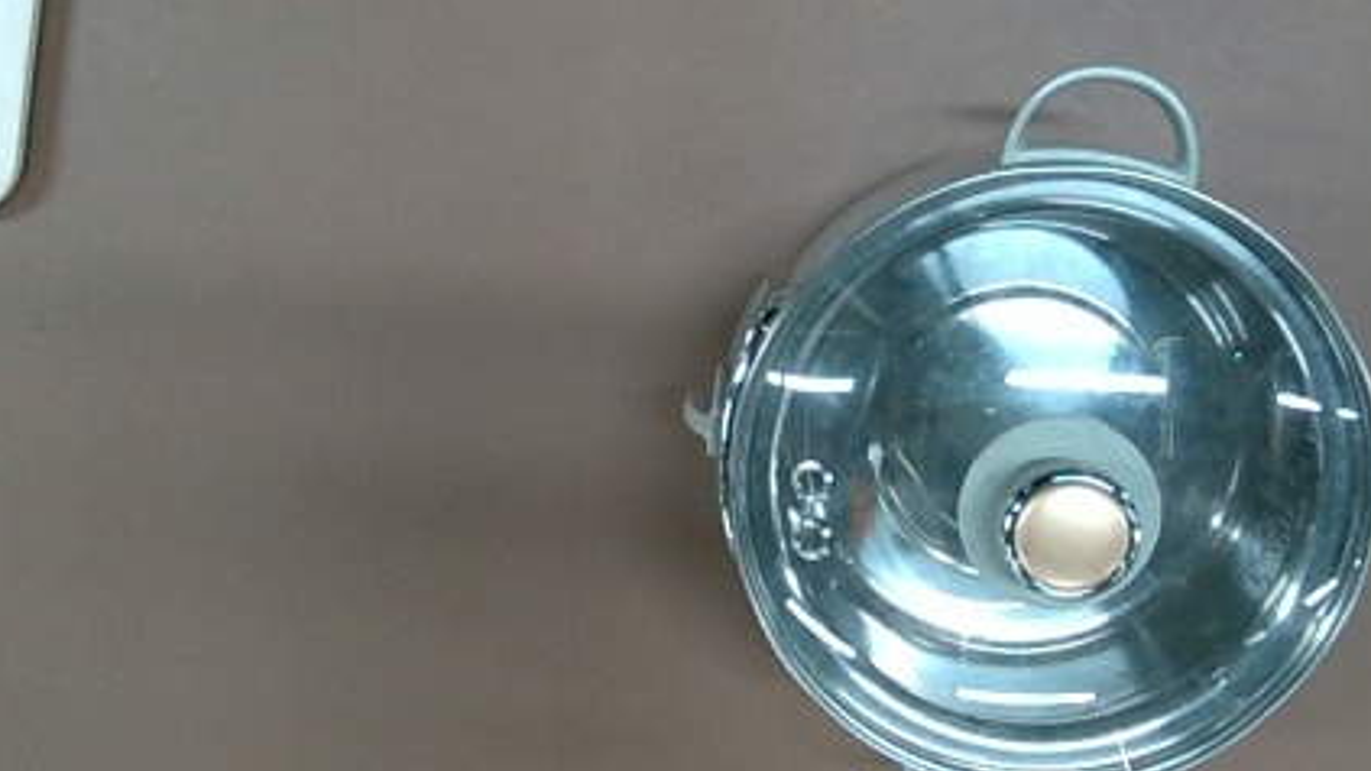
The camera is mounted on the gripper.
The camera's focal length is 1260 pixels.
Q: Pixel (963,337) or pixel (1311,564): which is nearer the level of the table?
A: Pixel (963,337).
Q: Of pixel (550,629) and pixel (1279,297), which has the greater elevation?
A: Pixel (1279,297).
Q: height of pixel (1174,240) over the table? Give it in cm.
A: About 12.1 centimeters.
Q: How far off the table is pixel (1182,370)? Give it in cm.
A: About 6.8 centimeters.
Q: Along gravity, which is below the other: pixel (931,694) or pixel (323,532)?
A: Pixel (323,532).
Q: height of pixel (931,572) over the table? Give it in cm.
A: About 7.2 centimeters.
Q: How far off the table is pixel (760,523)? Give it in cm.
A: About 11.5 centimeters.
